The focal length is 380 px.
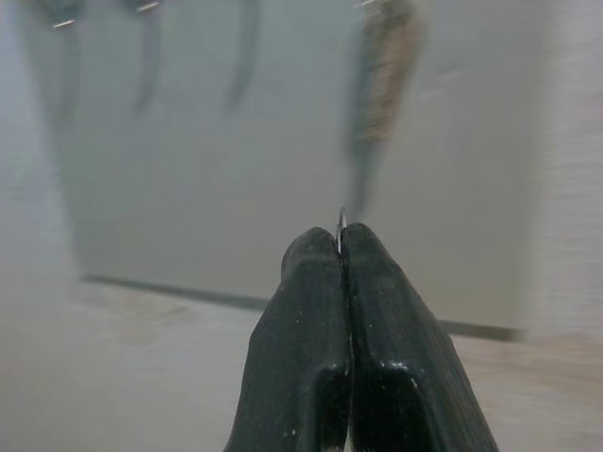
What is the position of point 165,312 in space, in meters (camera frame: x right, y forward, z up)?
(-0.090, 0.256, -0.061)

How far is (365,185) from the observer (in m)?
0.179

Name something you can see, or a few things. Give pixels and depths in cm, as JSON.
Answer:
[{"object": "keys", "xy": [385, 75], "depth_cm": 16.1}]

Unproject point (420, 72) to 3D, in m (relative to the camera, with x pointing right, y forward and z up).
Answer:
(0.049, 0.156, 0.060)

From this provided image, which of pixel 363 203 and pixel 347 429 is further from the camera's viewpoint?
pixel 363 203

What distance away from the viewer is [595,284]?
0.161 m

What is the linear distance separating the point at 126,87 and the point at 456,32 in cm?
16.9

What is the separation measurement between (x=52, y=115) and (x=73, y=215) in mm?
65

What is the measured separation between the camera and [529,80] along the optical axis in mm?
147

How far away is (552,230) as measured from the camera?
16.0 centimetres

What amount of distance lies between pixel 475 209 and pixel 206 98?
0.460 feet

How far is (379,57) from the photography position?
16.0 cm

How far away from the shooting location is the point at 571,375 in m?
0.177

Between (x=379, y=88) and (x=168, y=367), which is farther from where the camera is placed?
(x=168, y=367)

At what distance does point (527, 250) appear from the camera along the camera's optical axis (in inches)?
6.52

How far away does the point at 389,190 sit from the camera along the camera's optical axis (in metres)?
0.175

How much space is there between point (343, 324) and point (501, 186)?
12.8 centimetres

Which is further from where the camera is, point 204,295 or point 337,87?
point 204,295
